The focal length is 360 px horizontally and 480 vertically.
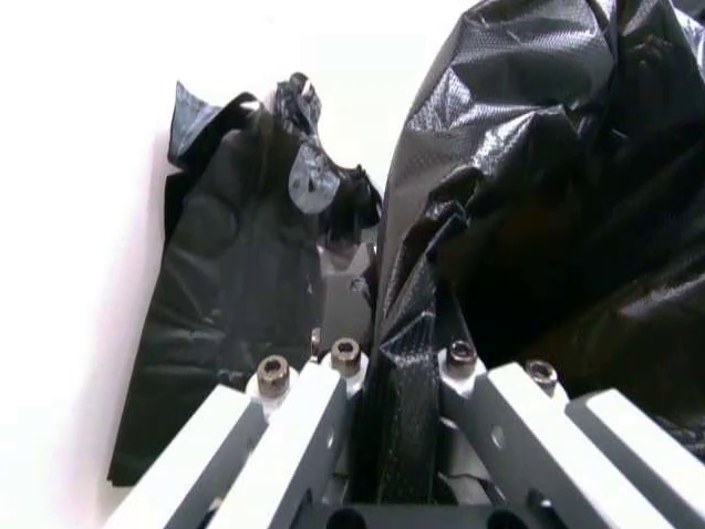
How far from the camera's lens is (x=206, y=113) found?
1.237 ft

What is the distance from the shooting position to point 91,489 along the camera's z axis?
360 mm

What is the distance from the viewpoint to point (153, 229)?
15.32 inches

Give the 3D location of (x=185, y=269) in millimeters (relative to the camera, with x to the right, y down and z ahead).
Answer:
(-177, 4, 378)

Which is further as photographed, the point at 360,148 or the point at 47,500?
the point at 360,148

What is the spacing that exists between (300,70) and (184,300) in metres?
0.31

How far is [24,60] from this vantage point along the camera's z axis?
0.29 m

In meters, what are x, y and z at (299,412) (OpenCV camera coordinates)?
(-0.011, 0.024, 0.076)

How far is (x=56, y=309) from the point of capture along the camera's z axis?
326 mm

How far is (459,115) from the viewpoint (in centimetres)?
11.6

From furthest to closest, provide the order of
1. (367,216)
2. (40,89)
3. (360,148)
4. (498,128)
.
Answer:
(360,148)
(367,216)
(40,89)
(498,128)

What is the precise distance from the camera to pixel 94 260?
34.7 cm

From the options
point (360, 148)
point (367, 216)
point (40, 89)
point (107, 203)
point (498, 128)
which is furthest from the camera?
point (360, 148)

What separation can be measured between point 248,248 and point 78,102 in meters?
0.20

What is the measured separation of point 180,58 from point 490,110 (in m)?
0.39

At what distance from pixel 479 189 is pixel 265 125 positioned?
14.31 inches

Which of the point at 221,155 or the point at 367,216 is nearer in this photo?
the point at 221,155

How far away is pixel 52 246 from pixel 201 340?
15.0cm

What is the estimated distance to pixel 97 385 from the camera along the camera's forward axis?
357 mm

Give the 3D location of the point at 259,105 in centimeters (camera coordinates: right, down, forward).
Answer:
(-9.8, -12.6, 37.8)

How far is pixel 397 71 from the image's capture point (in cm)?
76.3

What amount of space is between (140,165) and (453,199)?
37.4 cm
